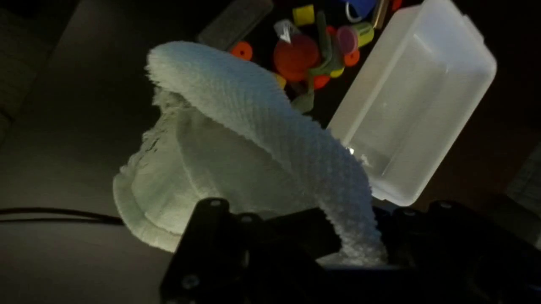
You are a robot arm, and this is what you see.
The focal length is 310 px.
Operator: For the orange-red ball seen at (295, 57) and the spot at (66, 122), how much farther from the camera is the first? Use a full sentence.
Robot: With the spot at (66, 122) set to zero depth, the orange-red ball seen at (295, 57) sits at 3.2 inches.
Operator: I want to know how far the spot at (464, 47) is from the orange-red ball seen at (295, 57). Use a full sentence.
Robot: The spot at (464, 47) and the orange-red ball seen at (295, 57) are 16.1 inches apart.
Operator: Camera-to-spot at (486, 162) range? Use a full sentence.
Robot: The distance from the camera to the spot at (486, 162) is 36.9 inches.
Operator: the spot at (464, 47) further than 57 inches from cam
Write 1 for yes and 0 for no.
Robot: 0
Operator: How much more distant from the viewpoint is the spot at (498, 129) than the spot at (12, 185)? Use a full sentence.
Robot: From the viewpoint, the spot at (498, 129) is farther than the spot at (12, 185) by approximately 18.2 inches.
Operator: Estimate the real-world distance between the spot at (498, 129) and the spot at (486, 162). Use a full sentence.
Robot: A straight line from the spot at (498, 129) to the spot at (486, 162) would be 4.1 inches long.
